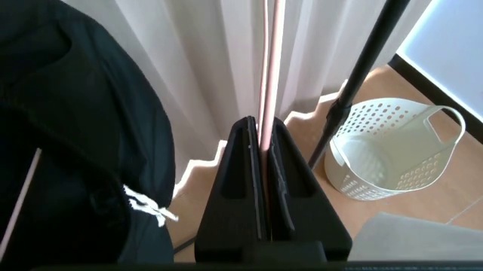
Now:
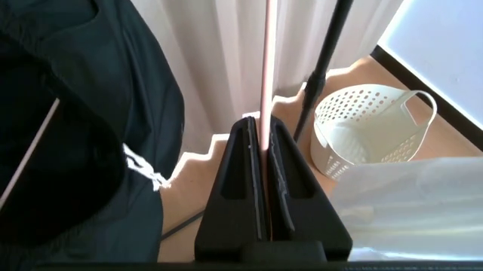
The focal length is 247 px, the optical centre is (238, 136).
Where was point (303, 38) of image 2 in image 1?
[319, 48]
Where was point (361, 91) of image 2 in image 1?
[379, 104]
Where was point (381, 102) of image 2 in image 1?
[401, 116]
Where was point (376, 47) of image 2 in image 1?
[395, 55]
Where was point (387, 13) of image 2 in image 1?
[409, 21]
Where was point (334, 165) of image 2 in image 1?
[351, 183]
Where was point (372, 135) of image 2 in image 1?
[390, 150]
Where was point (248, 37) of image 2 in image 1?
[262, 47]
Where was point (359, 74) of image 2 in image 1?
[376, 83]
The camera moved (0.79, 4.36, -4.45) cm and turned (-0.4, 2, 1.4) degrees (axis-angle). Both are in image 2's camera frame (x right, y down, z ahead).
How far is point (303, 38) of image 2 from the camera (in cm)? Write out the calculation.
In image 1: (319, 48)
Lens distortion: small
Corrected for the turn = (319, 48) rotated by (0.4, -2, -1.4) degrees = (308, 45)
Shift in y = 45 - 38 = 7 px, too small to triangulate
Depth ~ 93.8 cm
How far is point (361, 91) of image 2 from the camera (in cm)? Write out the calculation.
In image 1: (379, 104)
Lens distortion: small
Corrected for the turn = (379, 104) rotated by (0.4, -2, -1.4) degrees = (367, 100)
Shift in y = 100 - 91 = 9 px, too small to triangulate
Depth ~ 105.0 cm
